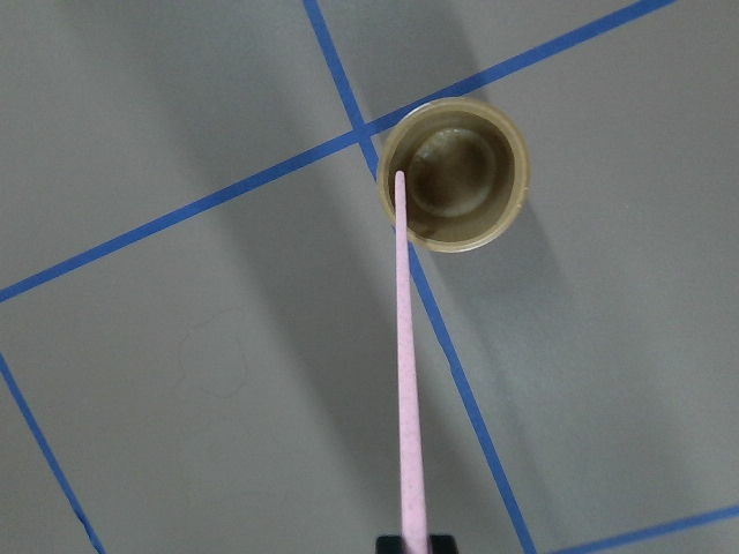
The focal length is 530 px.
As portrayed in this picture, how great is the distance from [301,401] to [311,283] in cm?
10.7

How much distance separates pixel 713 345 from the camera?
0.408 meters

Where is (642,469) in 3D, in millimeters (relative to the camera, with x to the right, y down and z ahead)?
(222, 159, 436)

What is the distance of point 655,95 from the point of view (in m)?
0.377

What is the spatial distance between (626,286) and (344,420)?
25.4 cm

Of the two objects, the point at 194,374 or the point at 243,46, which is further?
the point at 194,374

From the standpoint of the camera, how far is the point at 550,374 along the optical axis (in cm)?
43.1

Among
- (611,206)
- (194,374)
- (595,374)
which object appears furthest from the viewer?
(194,374)

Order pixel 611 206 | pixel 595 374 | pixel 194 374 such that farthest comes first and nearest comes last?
pixel 194 374 > pixel 595 374 > pixel 611 206

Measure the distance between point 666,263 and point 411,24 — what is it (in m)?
0.260

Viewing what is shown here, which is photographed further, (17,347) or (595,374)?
(17,347)

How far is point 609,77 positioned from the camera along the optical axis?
37.9cm

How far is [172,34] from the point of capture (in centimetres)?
41.3

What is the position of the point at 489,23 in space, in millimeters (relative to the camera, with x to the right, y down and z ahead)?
(85, -180, 382)

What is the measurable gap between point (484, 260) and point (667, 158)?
14.9 cm

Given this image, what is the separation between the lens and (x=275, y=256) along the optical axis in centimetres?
44.2

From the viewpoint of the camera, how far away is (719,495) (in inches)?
16.95

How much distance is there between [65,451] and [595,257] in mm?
511

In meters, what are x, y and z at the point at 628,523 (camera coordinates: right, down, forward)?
(0.216, 0.208, 0.447)

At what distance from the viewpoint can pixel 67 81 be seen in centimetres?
43.3

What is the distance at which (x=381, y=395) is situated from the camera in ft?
1.494

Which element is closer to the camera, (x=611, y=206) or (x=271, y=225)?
(x=611, y=206)

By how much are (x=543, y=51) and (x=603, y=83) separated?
0.049 metres
